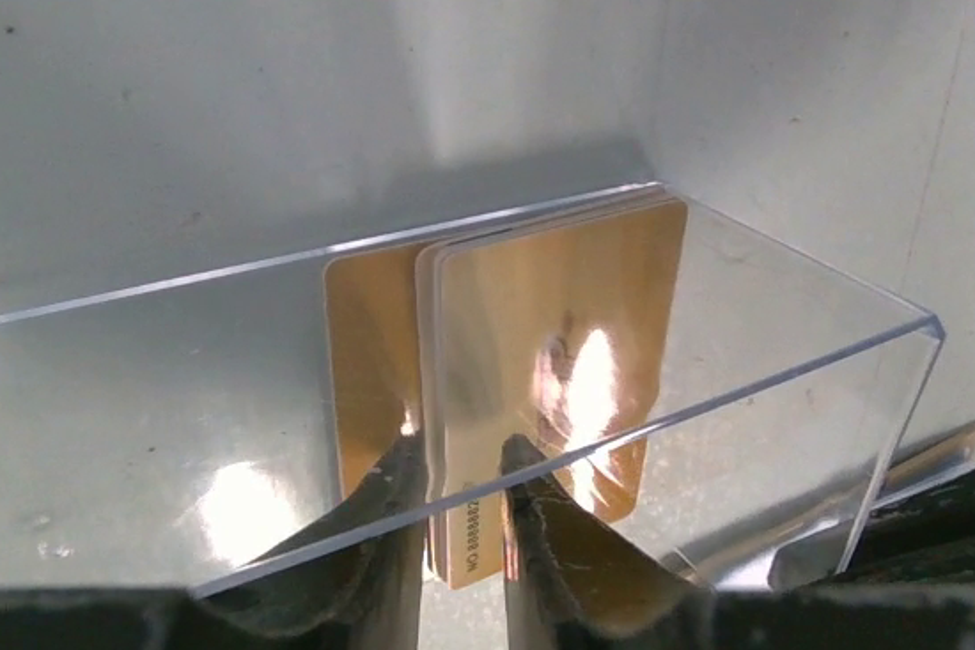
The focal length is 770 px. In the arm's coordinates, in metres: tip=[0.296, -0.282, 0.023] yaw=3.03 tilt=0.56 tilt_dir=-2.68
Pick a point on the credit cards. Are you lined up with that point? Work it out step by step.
Credit cards: at (562, 337)
Where the gripper would land: (448, 439)
Error right in the image ≈ 0.026 m
Error up in the image ≈ 0.017 m
Image right, in the arm's axes = (cos(yaw), sin(yaw)) = (cos(3.03), sin(3.03)) = (-0.994, 0.111)
Image up, in the arm's axes = (-sin(yaw), cos(yaw)) = (-0.111, -0.994)
Move = error right · image right + error up · image up = 0.026 · (-0.994, 0.111) + 0.017 · (-0.111, -0.994) = (-0.028, -0.014) m
New position = tip + move = (0.296, -0.282) + (-0.028, -0.014) = (0.268, -0.296) m
Distance to move = √((-0.028)² + (-0.014)²) = 0.031 m
Lined up (within 0.02 m)? 0.031 ≥ 0.02, so no
